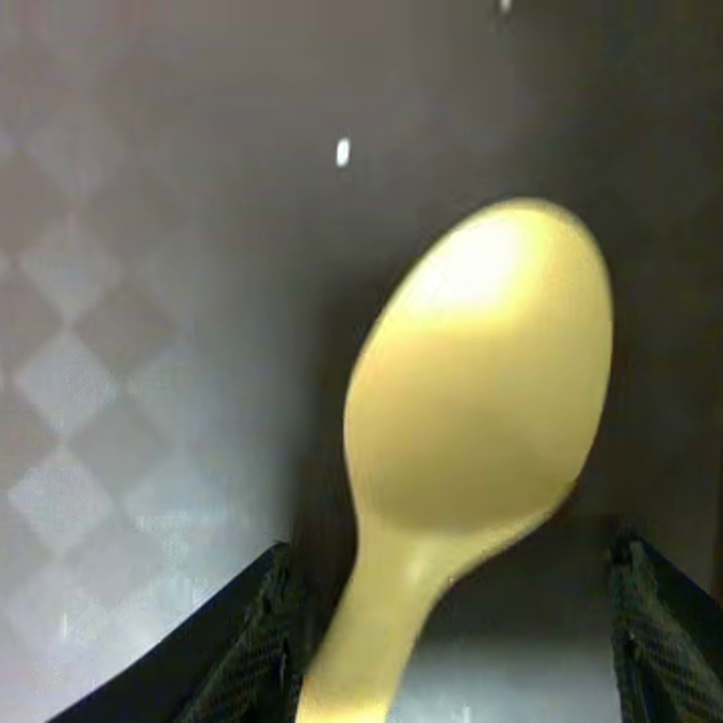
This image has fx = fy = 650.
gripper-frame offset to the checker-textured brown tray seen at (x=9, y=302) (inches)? left 2.6 inches / up 1.5 inches / forward 0.8 inches
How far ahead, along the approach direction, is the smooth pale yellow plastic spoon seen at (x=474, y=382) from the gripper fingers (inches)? approximately 0.2 inches
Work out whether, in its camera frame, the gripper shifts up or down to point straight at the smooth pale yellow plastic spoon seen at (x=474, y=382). up
